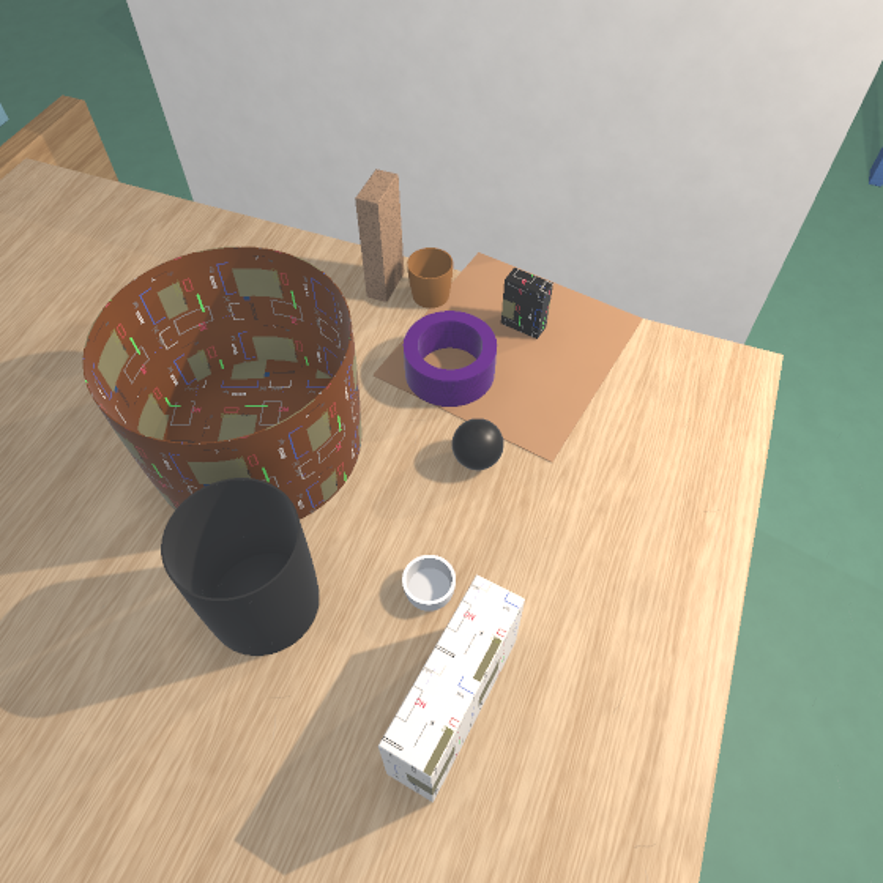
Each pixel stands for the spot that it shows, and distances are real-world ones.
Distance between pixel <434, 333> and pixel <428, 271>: 12.3 cm
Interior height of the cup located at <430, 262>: 5.3 cm
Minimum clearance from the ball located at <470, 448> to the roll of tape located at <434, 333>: 4.7 cm
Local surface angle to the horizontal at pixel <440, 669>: 0°
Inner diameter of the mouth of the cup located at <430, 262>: 5.4 cm
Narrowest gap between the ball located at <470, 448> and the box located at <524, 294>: 16.7 cm
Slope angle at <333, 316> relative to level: 89°
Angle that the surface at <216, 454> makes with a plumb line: 1°
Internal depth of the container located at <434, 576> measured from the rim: 2.0 cm
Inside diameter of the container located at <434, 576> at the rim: 4.6 cm
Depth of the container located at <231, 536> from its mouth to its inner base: 13.9 cm
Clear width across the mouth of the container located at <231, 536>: 11.1 cm
